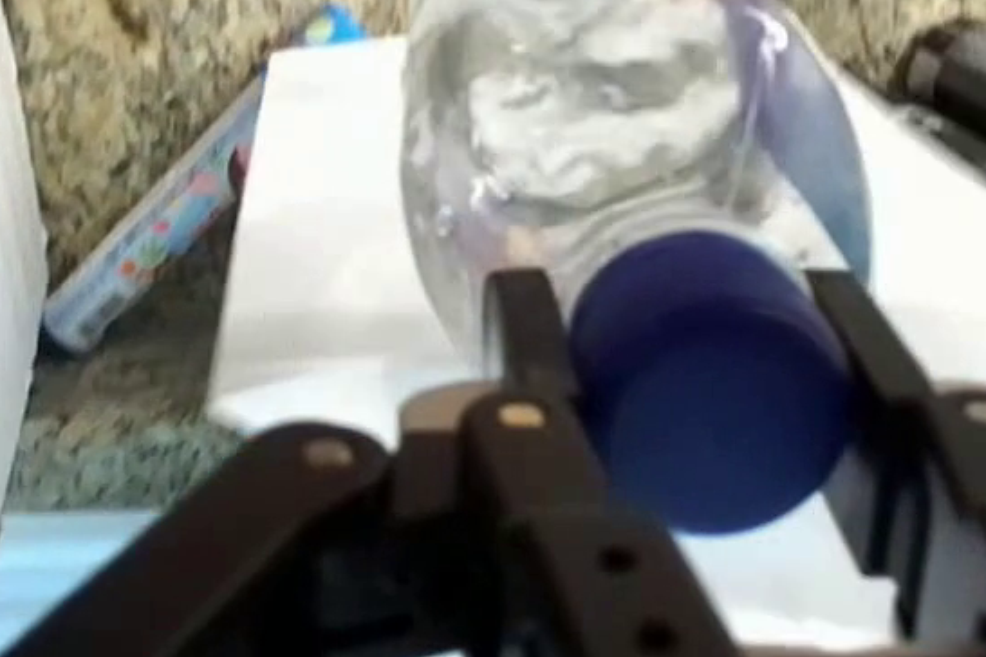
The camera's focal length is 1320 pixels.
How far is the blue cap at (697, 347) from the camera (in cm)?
15.1
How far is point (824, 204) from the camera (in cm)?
18.3
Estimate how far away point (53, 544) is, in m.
0.616
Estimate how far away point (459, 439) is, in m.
0.128
